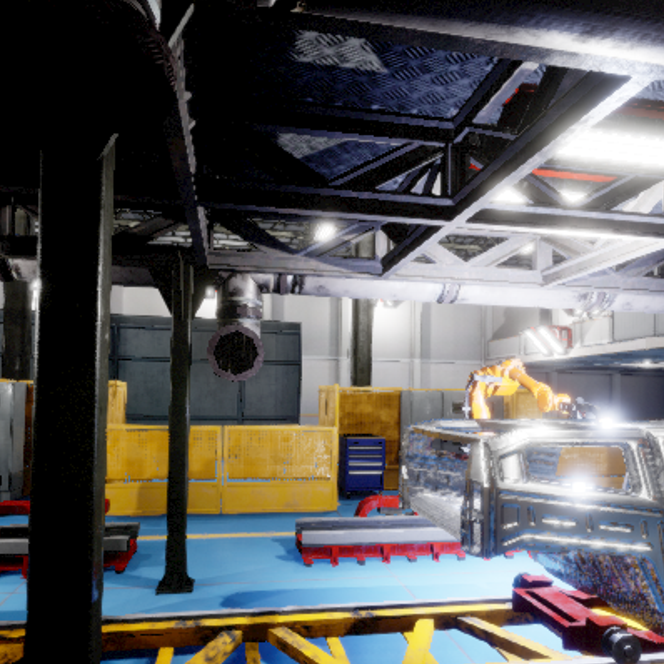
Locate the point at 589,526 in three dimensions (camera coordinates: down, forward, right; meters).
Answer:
(1.21, 3.20, 1.59)

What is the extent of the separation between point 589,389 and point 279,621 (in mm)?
30695

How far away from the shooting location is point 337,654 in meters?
3.84

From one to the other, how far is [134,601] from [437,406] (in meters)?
7.50

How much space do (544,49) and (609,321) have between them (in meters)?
20.1

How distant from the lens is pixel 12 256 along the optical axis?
5467 mm

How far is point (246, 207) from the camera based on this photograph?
3.98 metres

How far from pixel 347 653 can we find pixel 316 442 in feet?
17.6

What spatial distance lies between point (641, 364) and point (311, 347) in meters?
16.5

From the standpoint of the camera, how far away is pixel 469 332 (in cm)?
2971

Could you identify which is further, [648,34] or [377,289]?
[377,289]

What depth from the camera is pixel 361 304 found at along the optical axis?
41.8 feet

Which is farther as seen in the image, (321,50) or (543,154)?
(321,50)

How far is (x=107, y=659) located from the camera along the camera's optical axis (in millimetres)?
3817

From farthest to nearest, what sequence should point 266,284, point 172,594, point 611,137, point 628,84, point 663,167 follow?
point 266,284
point 172,594
point 663,167
point 611,137
point 628,84

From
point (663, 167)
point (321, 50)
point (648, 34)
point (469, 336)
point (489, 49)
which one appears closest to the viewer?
point (648, 34)

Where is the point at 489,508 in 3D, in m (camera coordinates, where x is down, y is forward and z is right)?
(1.08, 3.16, 0.96)

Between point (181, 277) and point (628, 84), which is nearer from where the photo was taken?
point (628, 84)

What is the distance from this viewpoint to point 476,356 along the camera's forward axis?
97.2 feet

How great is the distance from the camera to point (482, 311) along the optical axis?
29882 mm

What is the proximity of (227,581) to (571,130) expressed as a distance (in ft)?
17.0

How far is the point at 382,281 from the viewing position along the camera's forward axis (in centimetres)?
634

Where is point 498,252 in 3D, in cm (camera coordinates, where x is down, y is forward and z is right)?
(-91, 652, 198)
